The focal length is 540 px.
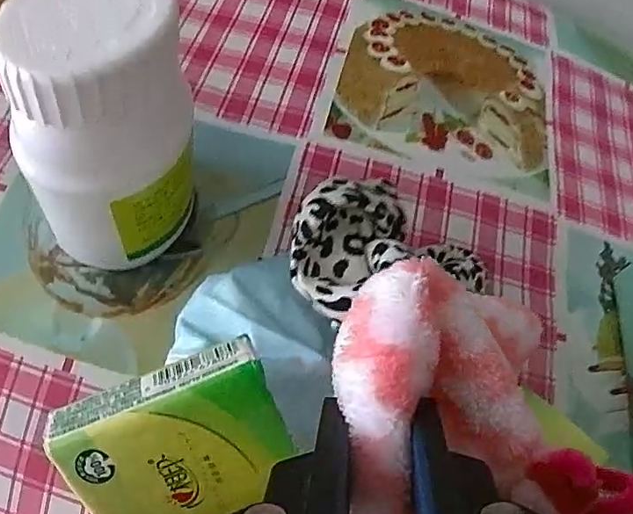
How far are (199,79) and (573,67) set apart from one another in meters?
0.222

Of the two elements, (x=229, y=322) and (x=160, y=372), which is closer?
(x=160, y=372)

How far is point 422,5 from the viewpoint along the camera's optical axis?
11.37 inches

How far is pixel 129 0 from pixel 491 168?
183mm

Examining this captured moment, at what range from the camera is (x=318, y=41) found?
262 mm

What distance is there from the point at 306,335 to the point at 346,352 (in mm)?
60

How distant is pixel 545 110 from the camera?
0.273 m

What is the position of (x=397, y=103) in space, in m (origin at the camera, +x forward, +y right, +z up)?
(0.254, 0.039, 0.075)

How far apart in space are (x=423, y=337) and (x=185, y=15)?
0.223 meters

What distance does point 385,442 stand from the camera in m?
0.107

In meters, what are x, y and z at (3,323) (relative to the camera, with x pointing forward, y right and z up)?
(0.178, -0.119, -0.024)

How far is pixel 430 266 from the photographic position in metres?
0.118

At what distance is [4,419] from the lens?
16.2cm

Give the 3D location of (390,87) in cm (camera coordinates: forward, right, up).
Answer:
(25.8, 3.6, 8.5)

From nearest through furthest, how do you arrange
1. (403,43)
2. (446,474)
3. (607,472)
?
(446,474), (607,472), (403,43)

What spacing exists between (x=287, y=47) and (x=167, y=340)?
158mm

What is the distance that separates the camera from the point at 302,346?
0.170 meters

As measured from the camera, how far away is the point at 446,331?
0.120 metres

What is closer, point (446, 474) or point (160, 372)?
point (446, 474)

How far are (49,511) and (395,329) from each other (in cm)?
13.5

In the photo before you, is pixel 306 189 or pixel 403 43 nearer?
pixel 306 189

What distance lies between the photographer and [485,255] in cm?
22.6

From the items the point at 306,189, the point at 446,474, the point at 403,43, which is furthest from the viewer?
the point at 403,43
